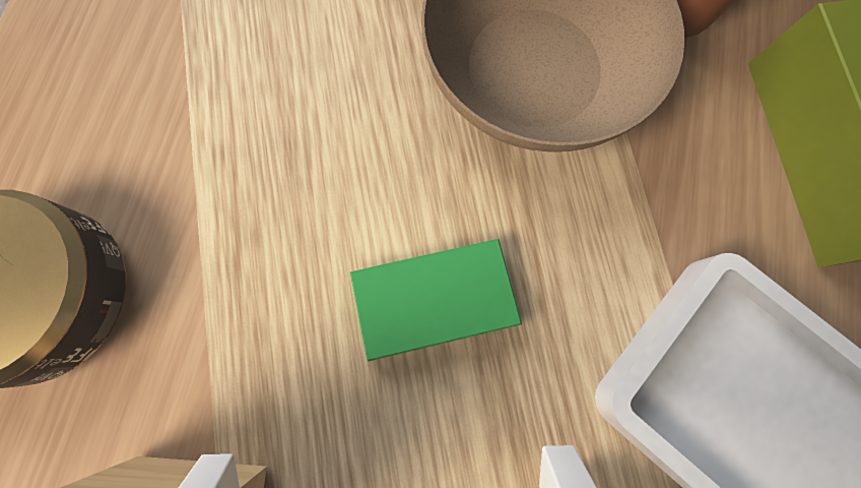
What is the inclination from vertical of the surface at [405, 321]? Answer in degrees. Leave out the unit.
90
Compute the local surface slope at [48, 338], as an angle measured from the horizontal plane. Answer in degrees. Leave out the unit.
44
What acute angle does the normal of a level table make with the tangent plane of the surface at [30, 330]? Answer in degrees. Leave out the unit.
90
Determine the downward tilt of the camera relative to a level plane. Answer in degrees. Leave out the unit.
77
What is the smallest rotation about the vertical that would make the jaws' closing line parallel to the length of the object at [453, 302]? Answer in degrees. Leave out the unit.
12
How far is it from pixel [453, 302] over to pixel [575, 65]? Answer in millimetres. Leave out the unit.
150
